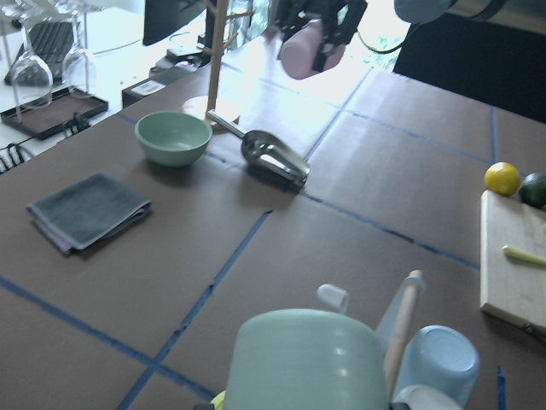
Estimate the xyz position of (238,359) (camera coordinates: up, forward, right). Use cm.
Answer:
(-5.6, 14.6, -1.3)

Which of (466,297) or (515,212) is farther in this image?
(515,212)

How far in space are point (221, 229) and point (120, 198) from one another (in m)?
0.172

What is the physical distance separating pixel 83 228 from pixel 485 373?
1.986ft

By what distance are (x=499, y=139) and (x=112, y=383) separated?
1092mm

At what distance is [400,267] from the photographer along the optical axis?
2.166 ft

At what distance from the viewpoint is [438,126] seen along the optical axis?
1080 mm

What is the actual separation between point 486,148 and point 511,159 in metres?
0.064

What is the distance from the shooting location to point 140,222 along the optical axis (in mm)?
638

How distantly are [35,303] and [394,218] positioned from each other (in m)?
0.593

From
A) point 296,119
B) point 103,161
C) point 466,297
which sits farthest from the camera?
point 296,119

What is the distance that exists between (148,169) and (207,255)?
0.799ft

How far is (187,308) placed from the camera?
1.734 ft

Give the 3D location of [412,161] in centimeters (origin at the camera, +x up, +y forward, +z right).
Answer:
(10.5, 91.8, 32.2)

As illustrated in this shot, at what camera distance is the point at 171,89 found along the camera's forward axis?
102.4cm

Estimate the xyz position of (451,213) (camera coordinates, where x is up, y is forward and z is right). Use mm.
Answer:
(-13, 787, 354)

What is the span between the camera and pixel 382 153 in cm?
92.8

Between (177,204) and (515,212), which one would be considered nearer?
(177,204)

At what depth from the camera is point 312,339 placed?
0.442ft

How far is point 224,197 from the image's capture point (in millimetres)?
724

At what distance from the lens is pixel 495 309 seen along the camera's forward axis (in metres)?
0.609

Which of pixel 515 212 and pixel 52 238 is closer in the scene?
pixel 52 238

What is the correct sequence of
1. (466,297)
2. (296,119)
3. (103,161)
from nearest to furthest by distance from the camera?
(466,297) < (103,161) < (296,119)
